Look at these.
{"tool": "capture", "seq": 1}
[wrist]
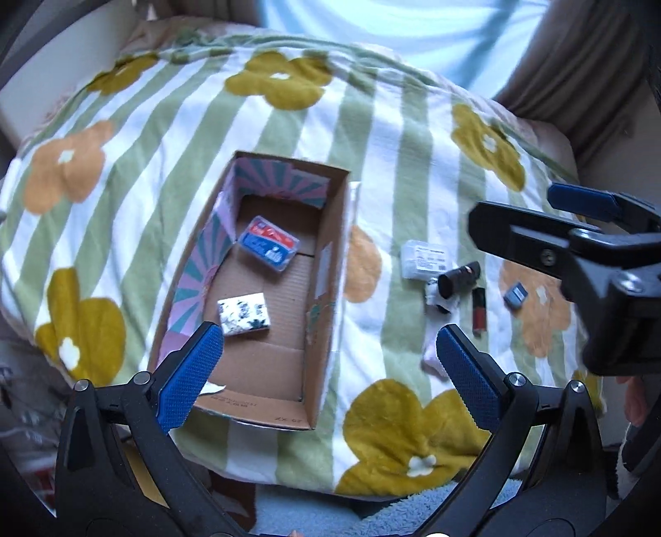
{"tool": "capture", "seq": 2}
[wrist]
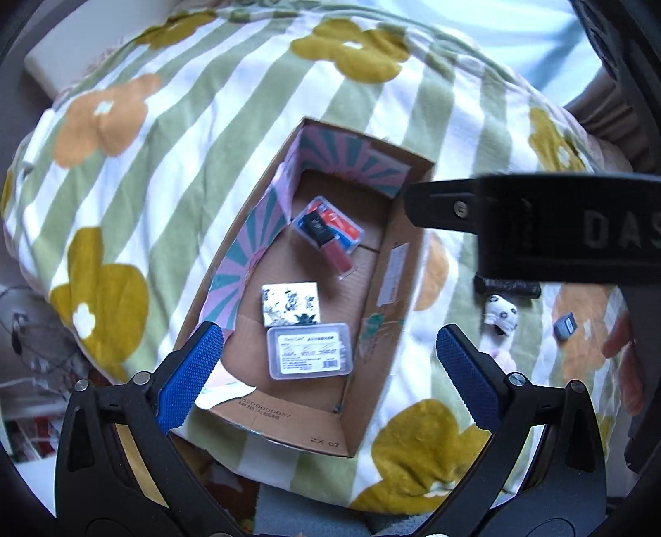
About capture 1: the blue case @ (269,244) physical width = 0.058 metres
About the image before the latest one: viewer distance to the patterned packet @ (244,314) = 0.330 metres
